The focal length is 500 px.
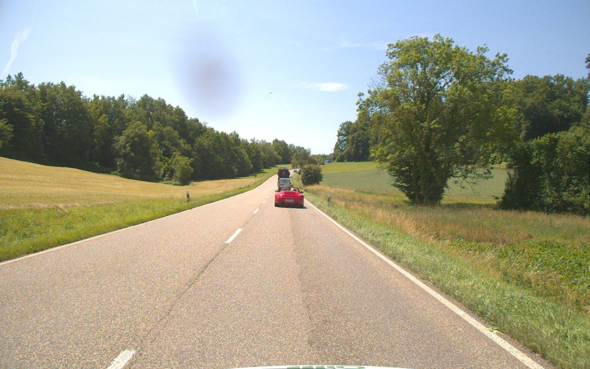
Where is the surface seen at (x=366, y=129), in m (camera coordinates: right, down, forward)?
(8.55, -6.35, 63.69)

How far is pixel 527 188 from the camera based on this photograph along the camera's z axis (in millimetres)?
56250

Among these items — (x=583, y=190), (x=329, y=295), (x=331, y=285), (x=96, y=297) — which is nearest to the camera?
(x=96, y=297)

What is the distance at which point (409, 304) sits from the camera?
6519mm

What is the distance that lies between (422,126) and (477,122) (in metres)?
6.74

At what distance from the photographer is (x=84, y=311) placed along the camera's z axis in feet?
18.8

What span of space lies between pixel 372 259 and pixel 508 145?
5417cm

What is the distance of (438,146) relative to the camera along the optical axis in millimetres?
59532

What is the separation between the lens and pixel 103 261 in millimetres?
9253

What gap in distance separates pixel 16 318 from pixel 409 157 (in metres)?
62.3

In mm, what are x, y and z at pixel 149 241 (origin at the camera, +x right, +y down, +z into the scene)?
(-3806, 1442, 12578)

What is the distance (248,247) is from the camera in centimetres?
1164

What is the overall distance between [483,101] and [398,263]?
55.6 meters

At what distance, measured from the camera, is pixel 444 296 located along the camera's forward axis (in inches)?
277

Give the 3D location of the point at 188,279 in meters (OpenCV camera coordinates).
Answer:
(-1.73, 1.45, 7.71)

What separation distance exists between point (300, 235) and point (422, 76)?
4575cm

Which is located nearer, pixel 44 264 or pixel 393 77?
pixel 44 264

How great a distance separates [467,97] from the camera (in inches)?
2059

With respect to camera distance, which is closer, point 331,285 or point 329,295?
point 329,295

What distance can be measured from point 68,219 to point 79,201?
5425mm

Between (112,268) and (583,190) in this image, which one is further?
(583,190)

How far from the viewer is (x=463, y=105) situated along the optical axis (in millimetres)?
58186

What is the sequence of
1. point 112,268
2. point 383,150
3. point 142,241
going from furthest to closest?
point 383,150
point 142,241
point 112,268
